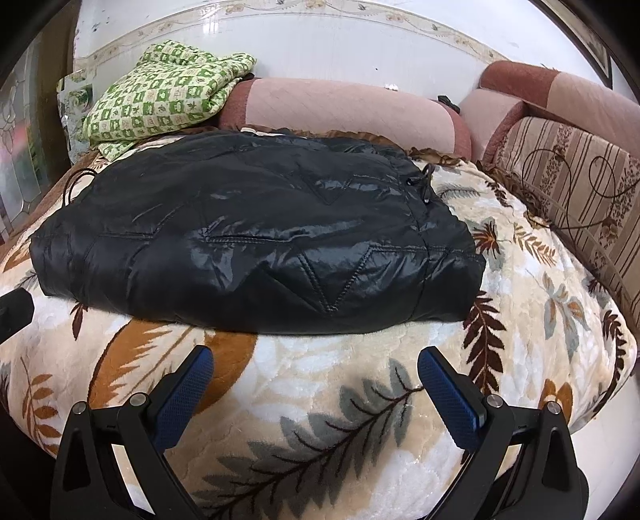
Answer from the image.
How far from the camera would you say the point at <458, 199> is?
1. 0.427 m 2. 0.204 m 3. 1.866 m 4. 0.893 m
1
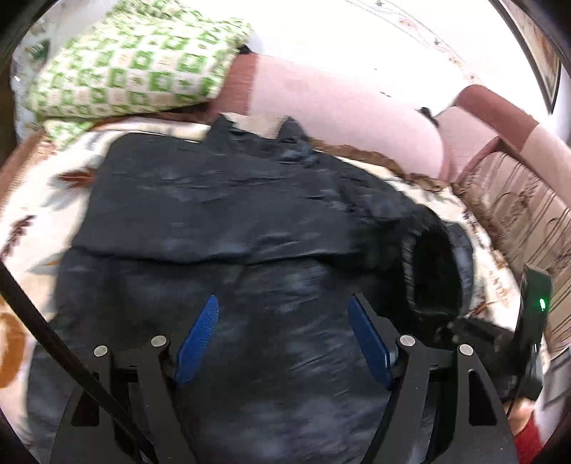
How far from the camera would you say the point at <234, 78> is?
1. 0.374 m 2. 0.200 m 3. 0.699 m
1
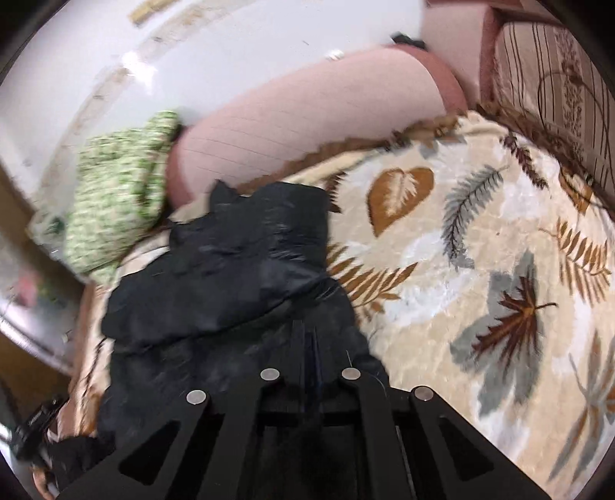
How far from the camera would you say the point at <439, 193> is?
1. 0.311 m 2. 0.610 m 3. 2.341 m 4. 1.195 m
1
